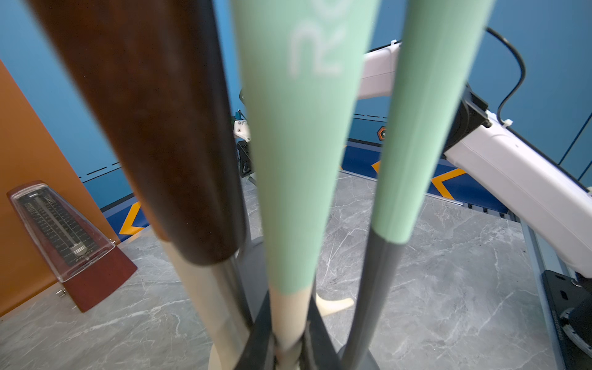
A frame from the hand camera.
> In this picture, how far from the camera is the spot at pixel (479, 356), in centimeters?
27.0 cm.
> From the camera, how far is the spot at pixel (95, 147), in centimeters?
41.9 cm.
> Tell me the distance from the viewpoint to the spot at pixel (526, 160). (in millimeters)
240 mm.
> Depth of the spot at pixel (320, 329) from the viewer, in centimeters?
7.2 cm.
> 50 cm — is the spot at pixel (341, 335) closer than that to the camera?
Yes.
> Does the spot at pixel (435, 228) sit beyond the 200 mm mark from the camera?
Yes.
